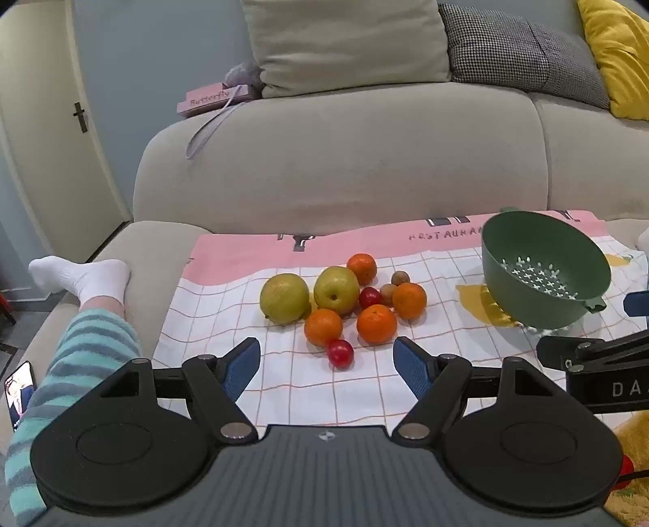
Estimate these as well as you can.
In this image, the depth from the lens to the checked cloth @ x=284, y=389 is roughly 12.3 in.
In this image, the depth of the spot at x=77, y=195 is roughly 45.3 in.
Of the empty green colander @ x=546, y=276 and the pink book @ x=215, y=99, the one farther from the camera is the pink book.
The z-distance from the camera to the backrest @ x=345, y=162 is 21.6 in.
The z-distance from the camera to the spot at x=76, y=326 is 9.9 in.
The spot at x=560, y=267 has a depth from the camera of 14.3 in.
